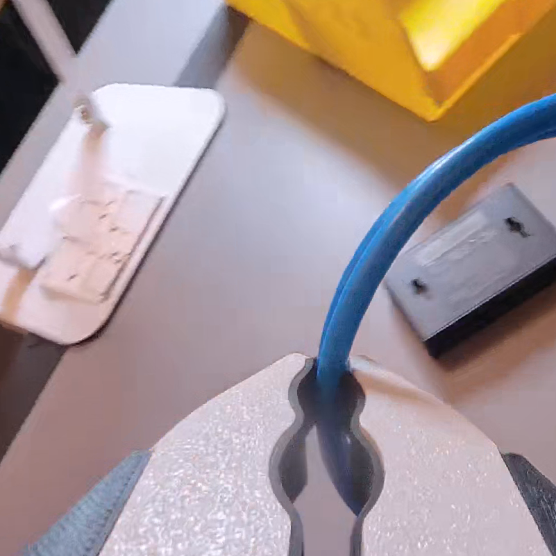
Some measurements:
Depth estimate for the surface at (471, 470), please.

84 mm.

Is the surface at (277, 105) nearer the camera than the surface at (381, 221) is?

No.

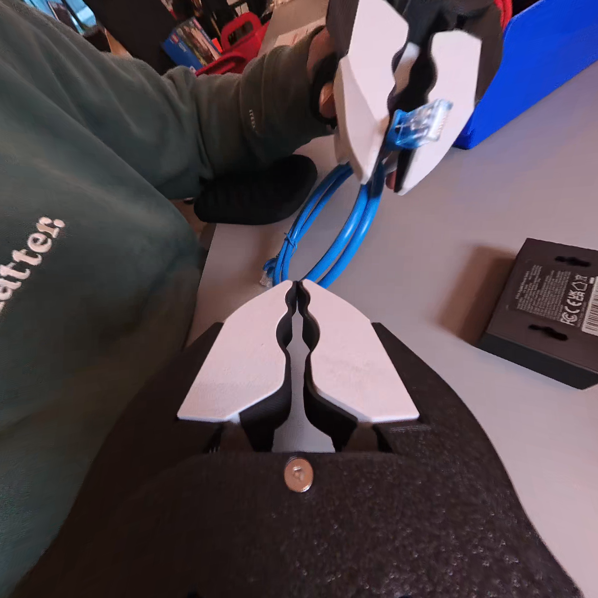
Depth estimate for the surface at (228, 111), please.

297 mm.

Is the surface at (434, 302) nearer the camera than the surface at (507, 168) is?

Yes.

